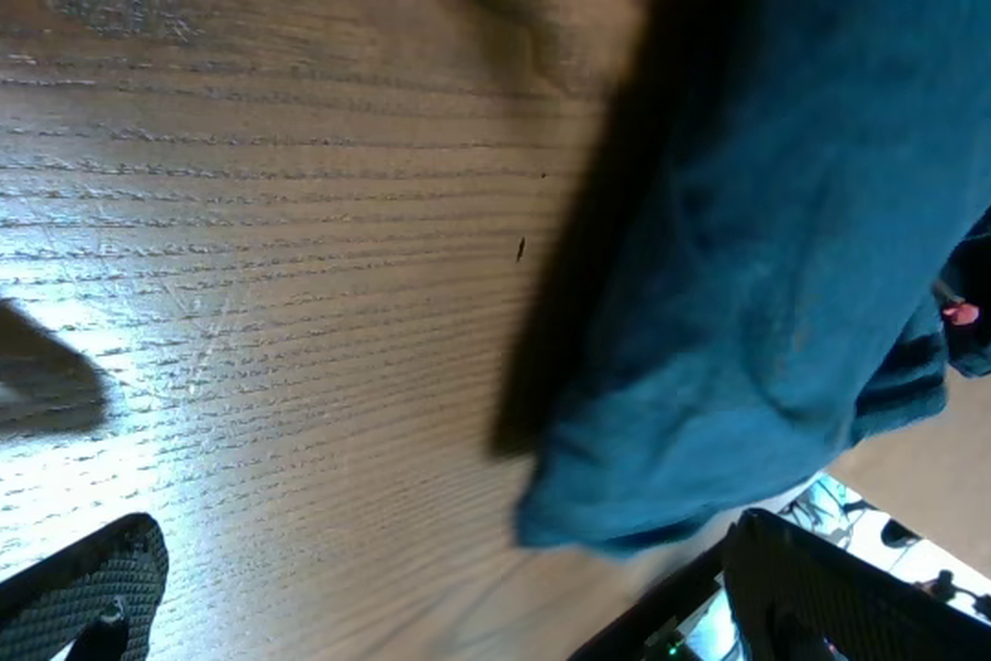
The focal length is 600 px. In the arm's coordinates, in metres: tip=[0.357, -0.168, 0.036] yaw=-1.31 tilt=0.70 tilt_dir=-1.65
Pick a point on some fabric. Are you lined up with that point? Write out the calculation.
Fabric: pixel (848, 138)
Spot straight below the gripper: (301, 380)
Gap right in the image ≈ 0.110 m
Gap up in the image ≈ 0.040 m
Image right, in the arm's axes = (cos(yaw), sin(yaw)) = (cos(-1.31), sin(-1.31)) = (0.258, -0.966)
Image up, in the arm's axes = (-sin(yaw), cos(yaw)) = (0.966, 0.258)
Move = gap right · image right + gap up · image up = 0.110 · (0.258, -0.966) + 0.040 · (0.966, 0.258) = (0.067, -0.096) m
Goal = tip + move = (0.357, -0.168) + (0.067, -0.096) = (0.424, -0.264) m
Length of the move = √(0.067² + (-0.096)²) = 0.117 m
Lined up (within 0.02 m)? 0.117 ≥ 0.02, so no
